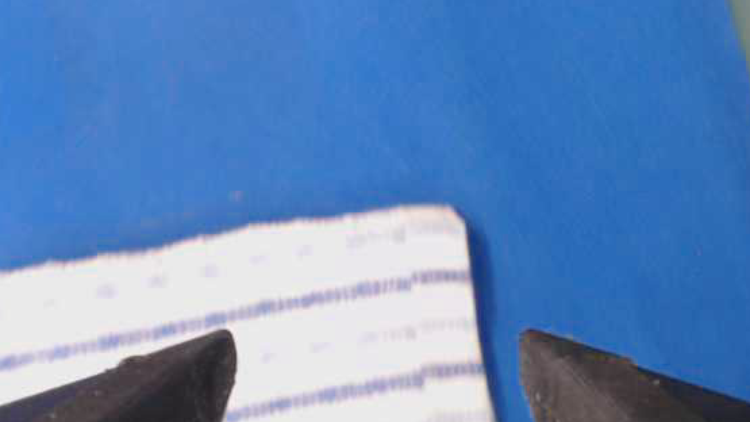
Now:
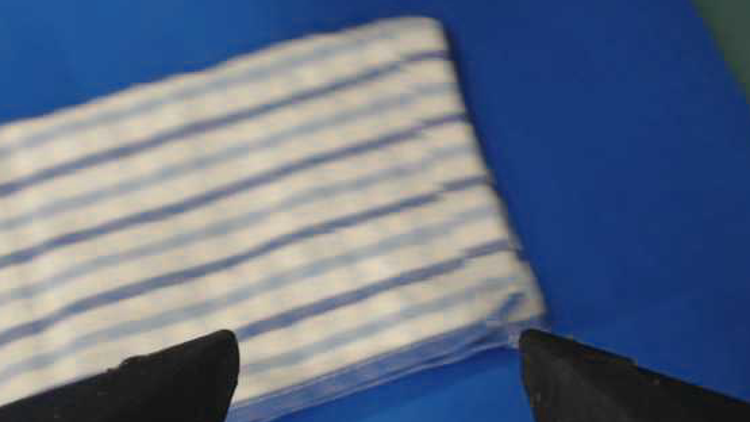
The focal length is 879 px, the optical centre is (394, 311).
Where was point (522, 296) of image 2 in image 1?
out of view
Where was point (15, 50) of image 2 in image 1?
out of view
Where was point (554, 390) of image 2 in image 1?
on the gripper
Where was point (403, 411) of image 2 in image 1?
out of view
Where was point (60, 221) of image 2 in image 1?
out of view
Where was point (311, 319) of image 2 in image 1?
out of view
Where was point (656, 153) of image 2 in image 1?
out of view
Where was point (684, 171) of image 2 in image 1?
out of view
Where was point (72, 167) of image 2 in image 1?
out of view
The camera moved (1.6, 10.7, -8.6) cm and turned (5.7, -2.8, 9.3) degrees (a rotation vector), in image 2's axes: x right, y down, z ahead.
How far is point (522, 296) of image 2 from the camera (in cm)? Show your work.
In image 1: out of view, so can't triangulate
Depth: about 30.3 cm
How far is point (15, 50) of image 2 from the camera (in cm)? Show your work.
In image 1: out of view, so can't triangulate
Depth: about 33.4 cm
